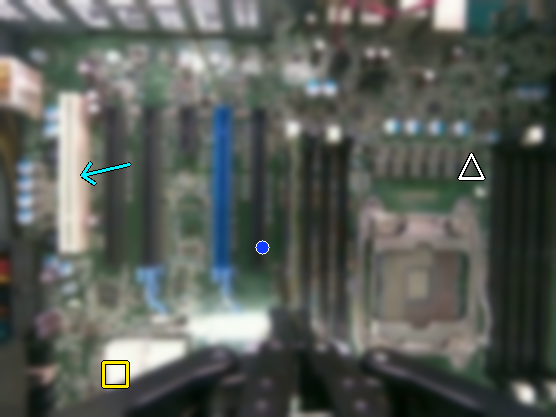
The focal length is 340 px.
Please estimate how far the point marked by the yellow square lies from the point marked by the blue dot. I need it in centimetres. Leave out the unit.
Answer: 10.8
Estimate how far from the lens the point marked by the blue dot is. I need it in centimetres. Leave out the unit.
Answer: 19.7
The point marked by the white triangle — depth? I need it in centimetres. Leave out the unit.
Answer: 19.9
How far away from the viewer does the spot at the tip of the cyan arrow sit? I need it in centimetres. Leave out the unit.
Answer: 18.8
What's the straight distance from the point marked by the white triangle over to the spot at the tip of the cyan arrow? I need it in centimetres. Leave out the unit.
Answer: 22.3
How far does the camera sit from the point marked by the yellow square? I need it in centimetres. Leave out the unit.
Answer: 18.8
